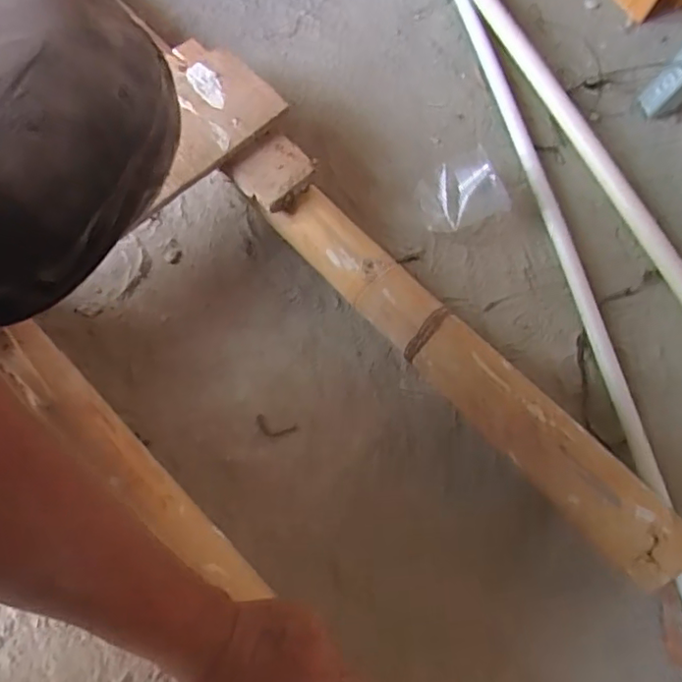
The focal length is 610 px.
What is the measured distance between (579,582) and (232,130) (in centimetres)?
49.6

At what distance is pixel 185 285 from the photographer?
2.035 feet

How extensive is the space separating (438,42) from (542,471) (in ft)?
1.581

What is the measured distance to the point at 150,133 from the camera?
10.68 inches

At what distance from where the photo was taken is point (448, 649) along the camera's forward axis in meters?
0.502

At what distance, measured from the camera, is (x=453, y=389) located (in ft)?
1.694

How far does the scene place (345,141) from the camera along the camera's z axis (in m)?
0.688

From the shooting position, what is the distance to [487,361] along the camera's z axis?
19.99 inches

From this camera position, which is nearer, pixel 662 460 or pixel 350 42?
pixel 662 460

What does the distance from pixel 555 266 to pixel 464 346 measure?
0.160 metres

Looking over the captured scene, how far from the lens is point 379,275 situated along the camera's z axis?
1.777ft

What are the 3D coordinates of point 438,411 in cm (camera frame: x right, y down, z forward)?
(9.1, 6.6, 56.5)

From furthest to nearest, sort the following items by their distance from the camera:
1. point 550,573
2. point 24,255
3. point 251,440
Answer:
point 251,440 → point 550,573 → point 24,255

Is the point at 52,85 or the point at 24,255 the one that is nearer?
the point at 52,85

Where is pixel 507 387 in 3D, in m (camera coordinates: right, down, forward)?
(0.135, 0.038, 0.490)

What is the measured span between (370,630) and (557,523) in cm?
18.0

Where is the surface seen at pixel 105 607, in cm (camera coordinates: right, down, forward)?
(-12.6, 14.3, 32.6)

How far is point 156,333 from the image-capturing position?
0.606 metres

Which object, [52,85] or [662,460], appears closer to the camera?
[52,85]

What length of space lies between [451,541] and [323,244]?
11.33 inches

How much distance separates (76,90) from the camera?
246 millimetres

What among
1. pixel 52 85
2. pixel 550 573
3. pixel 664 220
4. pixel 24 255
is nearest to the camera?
pixel 52 85

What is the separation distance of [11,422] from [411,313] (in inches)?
13.26
